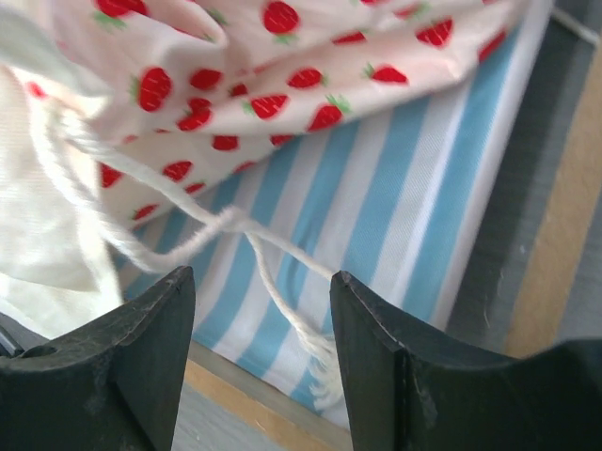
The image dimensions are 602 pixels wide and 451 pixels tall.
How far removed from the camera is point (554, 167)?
0.28 meters

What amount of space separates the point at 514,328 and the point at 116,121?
0.15 meters

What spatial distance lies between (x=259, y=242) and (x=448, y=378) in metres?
0.20

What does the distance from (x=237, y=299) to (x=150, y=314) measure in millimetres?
162

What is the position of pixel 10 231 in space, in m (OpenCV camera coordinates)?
(-0.108, 0.002, 0.142)

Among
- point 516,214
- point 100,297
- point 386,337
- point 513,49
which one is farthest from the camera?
point 516,214

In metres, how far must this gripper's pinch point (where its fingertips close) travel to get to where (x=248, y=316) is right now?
0.11

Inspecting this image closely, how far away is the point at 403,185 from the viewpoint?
0.22 m

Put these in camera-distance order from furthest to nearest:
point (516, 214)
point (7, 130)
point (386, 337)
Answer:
1. point (516, 214)
2. point (7, 130)
3. point (386, 337)

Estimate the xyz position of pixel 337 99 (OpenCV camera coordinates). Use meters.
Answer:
(0.016, -0.058, 0.189)

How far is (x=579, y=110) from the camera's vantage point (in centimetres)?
14.2

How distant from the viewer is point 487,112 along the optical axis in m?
0.20

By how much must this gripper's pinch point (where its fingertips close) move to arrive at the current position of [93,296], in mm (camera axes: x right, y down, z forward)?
(-76, 11, 22)

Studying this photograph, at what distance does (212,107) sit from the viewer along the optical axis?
0.18 meters

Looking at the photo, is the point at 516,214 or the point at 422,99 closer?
the point at 422,99

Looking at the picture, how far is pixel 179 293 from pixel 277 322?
0.12 meters

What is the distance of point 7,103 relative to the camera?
13.1cm

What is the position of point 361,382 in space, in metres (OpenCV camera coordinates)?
(0.015, 0.040, 0.103)

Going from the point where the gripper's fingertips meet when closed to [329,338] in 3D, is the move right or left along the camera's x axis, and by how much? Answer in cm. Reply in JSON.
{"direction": "right", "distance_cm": 2.9}

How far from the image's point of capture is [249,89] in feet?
0.63

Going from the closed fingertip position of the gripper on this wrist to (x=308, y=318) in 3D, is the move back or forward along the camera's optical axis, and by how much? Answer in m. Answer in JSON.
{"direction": "forward", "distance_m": 0.079}

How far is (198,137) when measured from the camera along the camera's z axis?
20.0 centimetres

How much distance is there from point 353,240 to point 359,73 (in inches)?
3.39

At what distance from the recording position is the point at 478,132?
204 mm

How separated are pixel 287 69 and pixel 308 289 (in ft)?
0.39

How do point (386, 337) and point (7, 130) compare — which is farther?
point (7, 130)

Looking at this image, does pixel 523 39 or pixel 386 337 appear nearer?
pixel 386 337
